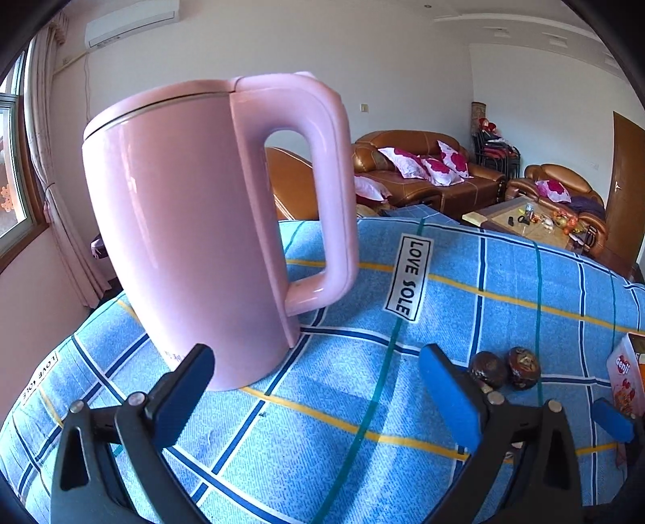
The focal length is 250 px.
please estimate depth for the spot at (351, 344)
Roughly 19.8 cm.
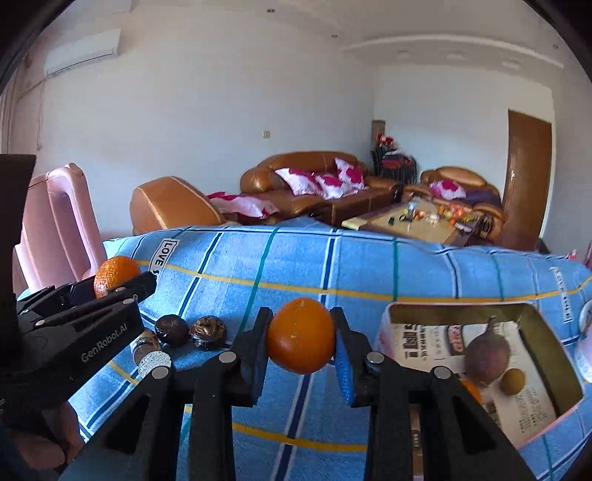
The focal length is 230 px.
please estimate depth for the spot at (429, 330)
Roughly 19.5 cm.
